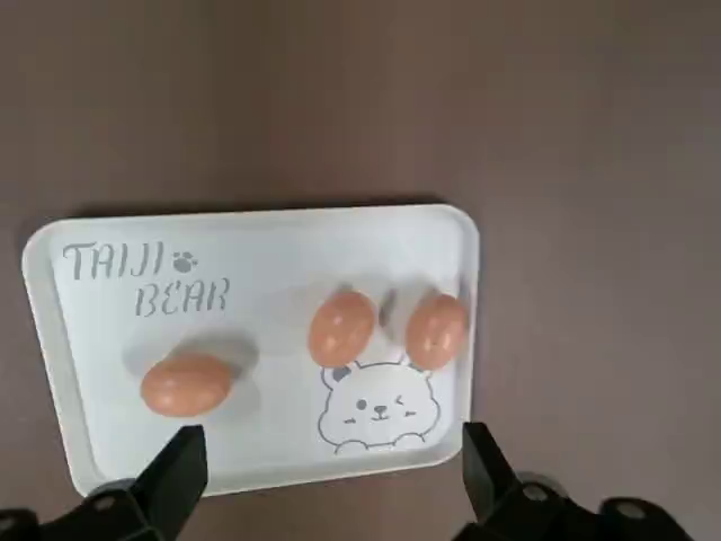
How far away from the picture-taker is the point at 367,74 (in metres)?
0.290

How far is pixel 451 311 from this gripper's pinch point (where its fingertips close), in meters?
0.182

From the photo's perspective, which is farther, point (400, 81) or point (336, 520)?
point (336, 520)

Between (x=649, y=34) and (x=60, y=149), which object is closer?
(x=60, y=149)

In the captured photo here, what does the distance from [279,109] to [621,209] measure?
0.277 metres

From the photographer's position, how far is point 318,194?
0.306 meters

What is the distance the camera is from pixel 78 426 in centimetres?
31.8

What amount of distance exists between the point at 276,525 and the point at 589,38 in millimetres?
456

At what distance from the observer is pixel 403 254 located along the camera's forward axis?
0.328 meters

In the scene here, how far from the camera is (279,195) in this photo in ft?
0.989

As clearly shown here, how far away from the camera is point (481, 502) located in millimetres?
117

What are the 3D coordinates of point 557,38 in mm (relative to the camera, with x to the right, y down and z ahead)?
(138, -165, 306)

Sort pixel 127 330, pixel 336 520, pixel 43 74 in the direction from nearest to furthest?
pixel 43 74
pixel 127 330
pixel 336 520

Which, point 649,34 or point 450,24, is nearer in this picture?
point 450,24

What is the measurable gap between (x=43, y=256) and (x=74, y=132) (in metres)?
0.084

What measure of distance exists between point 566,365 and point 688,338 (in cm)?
12.4

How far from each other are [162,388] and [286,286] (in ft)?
0.355

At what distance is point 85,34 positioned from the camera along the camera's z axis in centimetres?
25.7

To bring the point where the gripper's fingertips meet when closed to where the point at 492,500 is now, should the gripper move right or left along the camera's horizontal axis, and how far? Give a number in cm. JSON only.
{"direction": "right", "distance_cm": 4.1}

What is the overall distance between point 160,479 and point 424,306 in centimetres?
24.4

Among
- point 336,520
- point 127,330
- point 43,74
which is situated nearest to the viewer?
point 43,74

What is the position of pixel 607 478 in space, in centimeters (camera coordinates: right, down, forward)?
(24.2, 20.3, 42.5)

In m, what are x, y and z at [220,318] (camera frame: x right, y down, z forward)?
(-0.103, 0.033, 0.317)

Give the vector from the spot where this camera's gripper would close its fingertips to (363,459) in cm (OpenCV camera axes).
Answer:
(1.0, 10.4, 21.4)

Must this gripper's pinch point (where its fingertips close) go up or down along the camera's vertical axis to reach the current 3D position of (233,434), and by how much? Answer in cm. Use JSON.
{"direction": "down", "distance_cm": 7.3}

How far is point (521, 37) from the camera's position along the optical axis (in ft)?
0.989

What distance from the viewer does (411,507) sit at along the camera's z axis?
1.289ft
